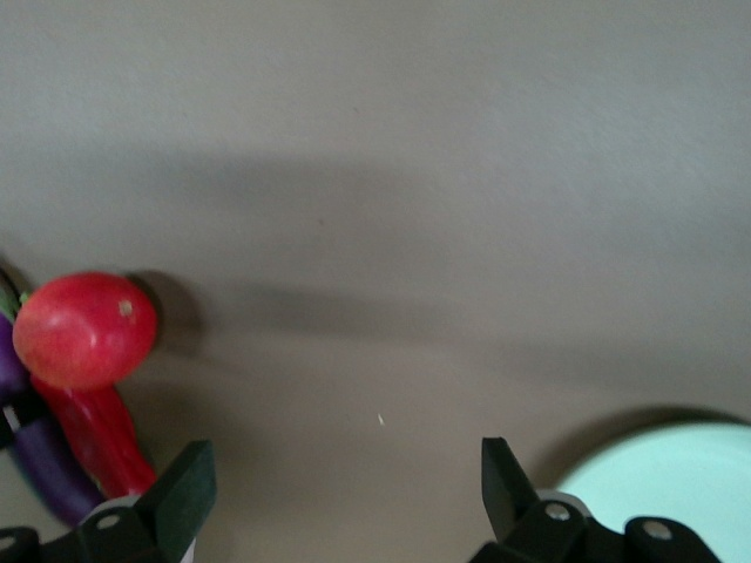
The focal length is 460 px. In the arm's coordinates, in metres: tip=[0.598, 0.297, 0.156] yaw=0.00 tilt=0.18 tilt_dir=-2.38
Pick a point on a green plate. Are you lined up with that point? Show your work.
Green plate: at (669, 481)
Going straight down, the gripper lands at: (388, 318)
Offset right in the image ~ 0.197 m
Offset up in the image ~ -0.113 m
Image right, in the arm's axes = (cos(yaw), sin(yaw)) = (cos(0.00), sin(0.00)) = (1.000, 0.000)
Image up, in the arm's axes = (-sin(yaw), cos(yaw)) = (0.000, 1.000)
Move = offset right * image right + offset up * image up = 0.197 * (1.000, 0.000) + (-0.113) * (0.000, 1.000) = (0.197, -0.113) m
New position = tip + move = (0.598, 0.297) + (0.197, -0.113) = (0.795, 0.184) m
Distance to move = sqrt(0.197**2 + (-0.113)**2) = 0.227 m
Lined up (within 0.02 m)? 0.227 >= 0.02, so no
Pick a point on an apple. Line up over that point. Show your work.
Apple: at (86, 329)
Going straight down, the gripper lands at: (388, 318)
Offset right in the image ~ -0.181 m
Offset up in the image ~ 0.006 m, after correcting for the viewing angle (in raw pixels, the point is below the landing spot)
Image right, in the arm's axes = (cos(yaw), sin(yaw)) = (cos(0.00), sin(0.00)) = (1.000, 0.000)
Image up, in the arm's axes = (-sin(yaw), cos(yaw)) = (0.000, 1.000)
Move = offset right * image right + offset up * image up = -0.181 * (1.000, 0.000) + 0.006 * (0.000, 1.000) = (-0.181, 0.006) m
New position = tip + move = (0.598, 0.297) + (-0.181, 0.006) = (0.417, 0.303) m
Distance to move = sqrt((-0.181)**2 + 0.006**2) = 0.181 m
Lined up already (within 0.02 m)? 0.181 >= 0.02, so no
